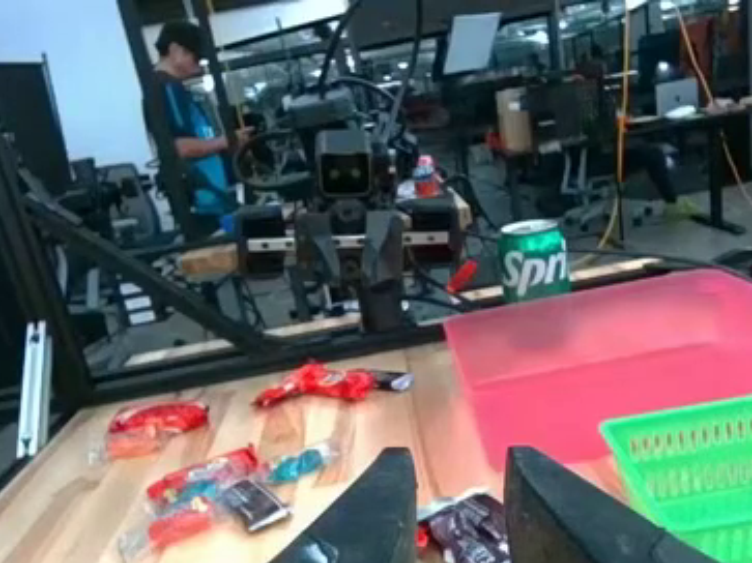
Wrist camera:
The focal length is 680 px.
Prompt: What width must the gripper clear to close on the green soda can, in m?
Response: 0.059 meters

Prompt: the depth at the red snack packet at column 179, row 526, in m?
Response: 0.464 meters

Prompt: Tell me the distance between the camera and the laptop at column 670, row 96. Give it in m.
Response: 3.745 meters

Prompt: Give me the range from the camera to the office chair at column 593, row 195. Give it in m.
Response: 3.857 meters

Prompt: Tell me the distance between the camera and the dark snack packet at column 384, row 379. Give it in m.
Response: 0.663 meters

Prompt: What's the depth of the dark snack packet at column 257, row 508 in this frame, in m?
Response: 0.471 meters

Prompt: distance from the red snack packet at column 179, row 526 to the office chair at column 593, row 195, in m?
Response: 3.762 meters

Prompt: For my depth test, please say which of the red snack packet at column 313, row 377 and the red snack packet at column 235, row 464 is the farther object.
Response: the red snack packet at column 313, row 377

